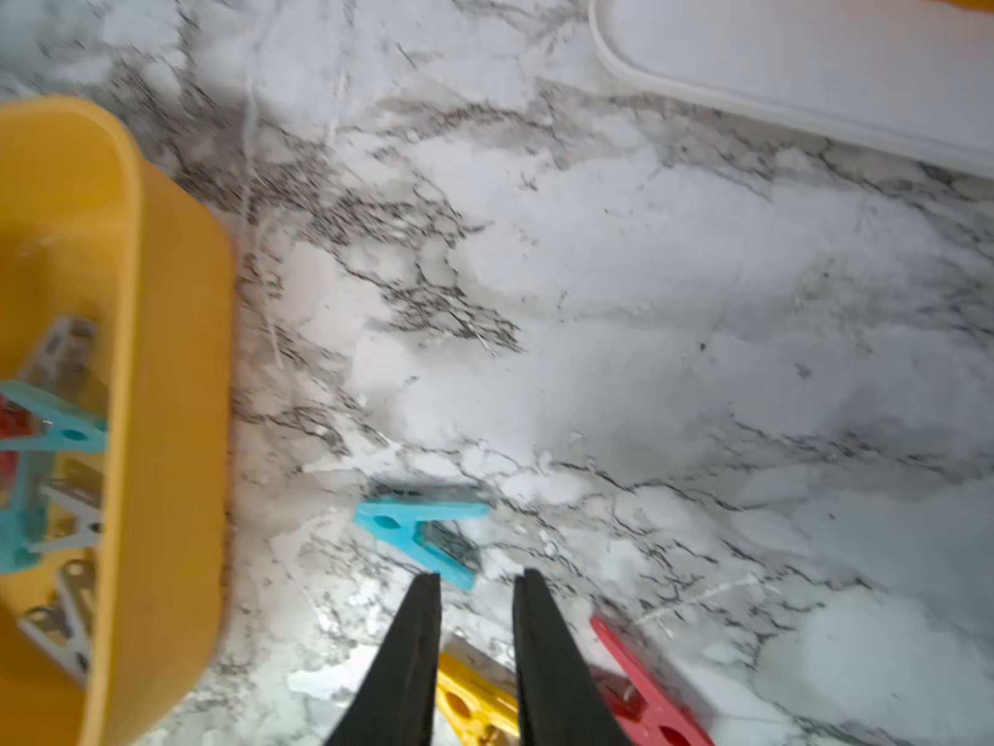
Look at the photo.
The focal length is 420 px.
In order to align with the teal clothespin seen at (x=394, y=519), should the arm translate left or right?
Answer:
Left
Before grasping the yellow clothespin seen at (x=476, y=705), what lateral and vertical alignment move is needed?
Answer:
1mm to the left, 89mm down
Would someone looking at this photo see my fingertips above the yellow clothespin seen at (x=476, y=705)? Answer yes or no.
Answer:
Yes
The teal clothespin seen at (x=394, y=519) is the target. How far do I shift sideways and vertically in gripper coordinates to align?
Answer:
36mm to the left, 45mm down
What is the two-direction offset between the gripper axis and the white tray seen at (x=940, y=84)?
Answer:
185mm to the right, 106mm up
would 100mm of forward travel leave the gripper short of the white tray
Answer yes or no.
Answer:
Yes
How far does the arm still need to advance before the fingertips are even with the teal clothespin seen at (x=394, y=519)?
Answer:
66mm
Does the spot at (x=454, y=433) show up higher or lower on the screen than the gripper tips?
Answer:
Higher
